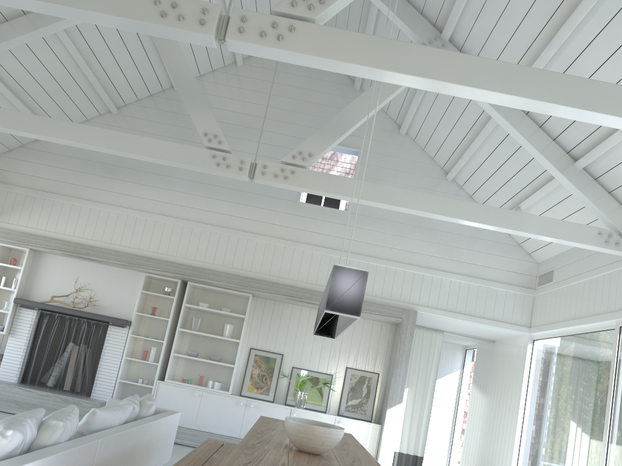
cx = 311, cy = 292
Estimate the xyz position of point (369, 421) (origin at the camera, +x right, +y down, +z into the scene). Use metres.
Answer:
(0.84, 1.86, 7.67)

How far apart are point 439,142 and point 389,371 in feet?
10.9

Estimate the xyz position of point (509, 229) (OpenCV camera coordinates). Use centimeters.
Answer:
(203, -64, 548)

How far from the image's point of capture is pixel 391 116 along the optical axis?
26.4ft

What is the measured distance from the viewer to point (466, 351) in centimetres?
1065

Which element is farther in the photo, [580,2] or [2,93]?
[2,93]

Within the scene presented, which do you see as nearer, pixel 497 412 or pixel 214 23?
pixel 214 23

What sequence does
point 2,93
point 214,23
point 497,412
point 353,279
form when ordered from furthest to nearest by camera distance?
1. point 497,412
2. point 2,93
3. point 214,23
4. point 353,279

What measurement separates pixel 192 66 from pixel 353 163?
183 inches

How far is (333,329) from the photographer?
4847mm

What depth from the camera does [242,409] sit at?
7425mm

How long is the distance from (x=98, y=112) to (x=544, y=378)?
7.32 meters

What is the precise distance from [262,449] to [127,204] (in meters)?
5.65

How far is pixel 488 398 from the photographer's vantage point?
8.72m

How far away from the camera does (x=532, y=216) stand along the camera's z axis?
18.1 feet

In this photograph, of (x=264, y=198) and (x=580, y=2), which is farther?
(x=264, y=198)

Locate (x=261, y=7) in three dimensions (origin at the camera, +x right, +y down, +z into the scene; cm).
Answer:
(-67, -384, 722)

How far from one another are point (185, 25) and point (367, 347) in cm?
552

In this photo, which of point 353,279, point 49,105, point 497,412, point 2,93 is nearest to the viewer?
point 353,279

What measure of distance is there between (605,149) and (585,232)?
85 centimetres

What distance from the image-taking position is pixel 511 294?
7.73m

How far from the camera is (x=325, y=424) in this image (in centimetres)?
360

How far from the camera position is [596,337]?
6017 millimetres
